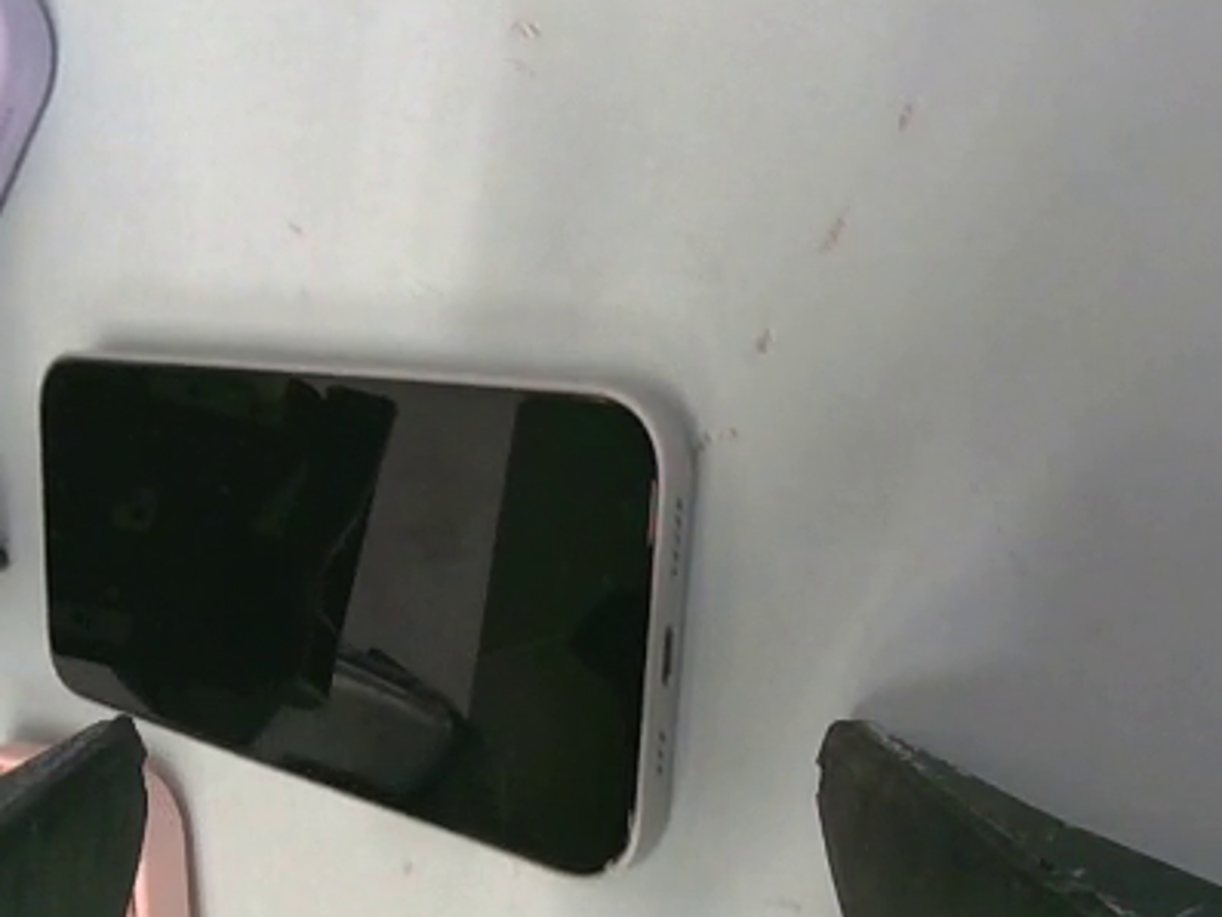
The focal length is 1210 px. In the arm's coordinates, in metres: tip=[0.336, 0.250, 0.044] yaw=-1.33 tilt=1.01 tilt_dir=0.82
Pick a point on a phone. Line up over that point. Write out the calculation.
Phone: at (401, 592)
Where the gripper would land: (598, 715)
Gap right in the image ≈ -0.036 m
Gap up in the image ≈ 0.015 m
Image right, in the arm's axes = (cos(yaw), sin(yaw)) = (cos(-1.33), sin(-1.33)) = (0.238, -0.971)
Image up, in the arm's axes = (-sin(yaw), cos(yaw)) = (0.971, 0.238)
Move = gap right × image right + gap up × image up = -0.036 × (0.238, -0.971) + 0.015 × (0.971, 0.238) = (0.006, 0.039) m
Goal = tip + move = (0.336, 0.250) + (0.006, 0.039) = (0.342, 0.289) m
Length of the move = √(0.006² + 0.039²) = 0.039 m
Lined up before the move (within 0.02 m)? 0.039 ≥ 0.02, so no
